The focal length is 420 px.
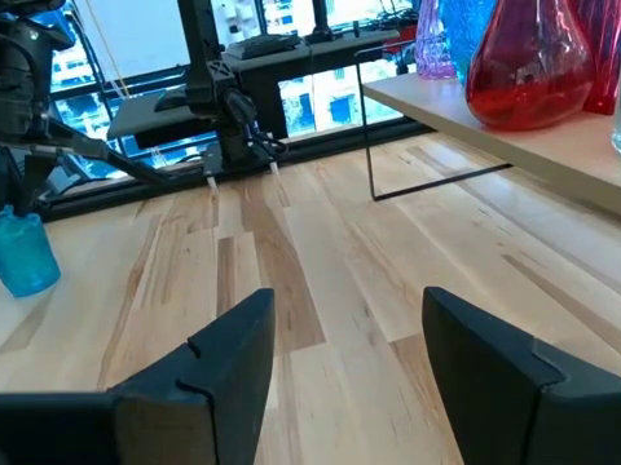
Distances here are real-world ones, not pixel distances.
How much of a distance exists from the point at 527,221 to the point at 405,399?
0.850ft

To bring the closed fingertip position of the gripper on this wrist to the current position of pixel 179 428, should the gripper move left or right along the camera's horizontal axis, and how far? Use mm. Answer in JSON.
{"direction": "left", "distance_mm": 26}

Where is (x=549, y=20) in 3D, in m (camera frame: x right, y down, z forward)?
(0.121, -0.108, 0.210)

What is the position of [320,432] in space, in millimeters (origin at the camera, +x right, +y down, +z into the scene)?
(6, 124, 260)

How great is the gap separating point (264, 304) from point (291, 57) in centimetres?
109.0

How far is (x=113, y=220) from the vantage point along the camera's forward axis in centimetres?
65.3

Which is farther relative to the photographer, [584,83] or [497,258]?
[497,258]

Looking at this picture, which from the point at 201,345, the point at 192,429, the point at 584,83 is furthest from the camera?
the point at 584,83

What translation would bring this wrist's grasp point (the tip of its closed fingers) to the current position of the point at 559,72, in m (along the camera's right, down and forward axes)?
(0.118, -0.101, 0.106)

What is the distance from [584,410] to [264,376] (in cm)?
5.8

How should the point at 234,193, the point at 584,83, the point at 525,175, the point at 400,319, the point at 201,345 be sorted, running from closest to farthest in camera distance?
1. the point at 201,345
2. the point at 584,83
3. the point at 400,319
4. the point at 525,175
5. the point at 234,193

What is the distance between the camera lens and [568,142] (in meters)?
0.21

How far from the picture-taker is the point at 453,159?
2.042ft

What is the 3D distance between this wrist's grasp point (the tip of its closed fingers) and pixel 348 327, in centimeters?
23.9

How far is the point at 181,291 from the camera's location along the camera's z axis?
0.44 metres

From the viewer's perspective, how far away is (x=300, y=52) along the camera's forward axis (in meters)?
1.10

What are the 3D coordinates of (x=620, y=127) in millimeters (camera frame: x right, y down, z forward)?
(136, -46, 182)

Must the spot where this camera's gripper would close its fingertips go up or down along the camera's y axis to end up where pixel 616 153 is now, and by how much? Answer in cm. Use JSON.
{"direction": "up", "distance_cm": 5.6}

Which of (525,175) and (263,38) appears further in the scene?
(263,38)

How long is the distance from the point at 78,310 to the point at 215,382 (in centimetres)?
44.3

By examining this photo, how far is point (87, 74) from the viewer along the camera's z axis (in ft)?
9.90

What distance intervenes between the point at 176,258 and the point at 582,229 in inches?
17.12

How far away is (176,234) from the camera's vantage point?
1.854 feet

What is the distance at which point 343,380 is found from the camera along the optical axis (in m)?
0.29

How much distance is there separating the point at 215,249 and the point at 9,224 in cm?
22.4

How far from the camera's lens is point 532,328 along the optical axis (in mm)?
303

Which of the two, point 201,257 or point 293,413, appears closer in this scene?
point 293,413
